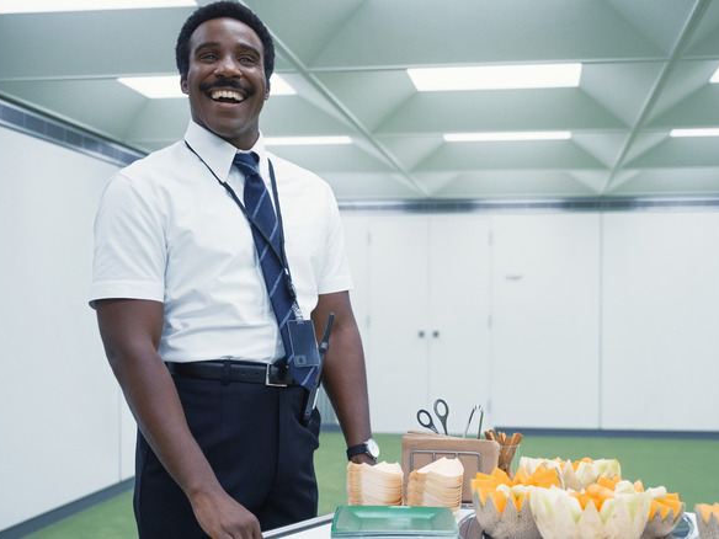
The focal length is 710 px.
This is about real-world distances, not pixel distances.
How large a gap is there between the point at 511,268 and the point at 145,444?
566cm

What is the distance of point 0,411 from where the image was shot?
3.65 m

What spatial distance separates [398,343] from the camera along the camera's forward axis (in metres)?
6.89

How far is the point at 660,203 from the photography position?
651cm

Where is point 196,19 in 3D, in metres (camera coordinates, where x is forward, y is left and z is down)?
(1.42, 0.32, -0.49)

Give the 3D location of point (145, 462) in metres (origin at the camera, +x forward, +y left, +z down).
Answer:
(1.36, 0.40, 0.36)

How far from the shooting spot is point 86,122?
407 centimetres

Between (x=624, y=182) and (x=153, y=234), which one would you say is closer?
(x=153, y=234)

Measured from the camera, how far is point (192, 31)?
1423mm

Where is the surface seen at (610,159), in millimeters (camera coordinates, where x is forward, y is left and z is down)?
(4934, -1782, -784)

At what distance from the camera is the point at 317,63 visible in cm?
296

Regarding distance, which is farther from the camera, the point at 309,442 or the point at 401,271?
the point at 401,271

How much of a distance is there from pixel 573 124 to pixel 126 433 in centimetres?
342

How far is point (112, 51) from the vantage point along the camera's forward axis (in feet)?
9.66

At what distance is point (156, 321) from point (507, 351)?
227 inches

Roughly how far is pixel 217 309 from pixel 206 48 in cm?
49

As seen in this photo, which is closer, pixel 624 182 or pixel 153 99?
pixel 153 99

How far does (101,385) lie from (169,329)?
3438 millimetres

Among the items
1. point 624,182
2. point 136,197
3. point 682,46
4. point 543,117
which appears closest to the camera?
point 136,197

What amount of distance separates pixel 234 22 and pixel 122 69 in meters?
1.90

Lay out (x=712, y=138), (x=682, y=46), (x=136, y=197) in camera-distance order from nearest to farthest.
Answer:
1. (x=136, y=197)
2. (x=682, y=46)
3. (x=712, y=138)

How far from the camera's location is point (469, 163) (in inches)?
203

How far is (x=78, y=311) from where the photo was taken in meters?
4.24
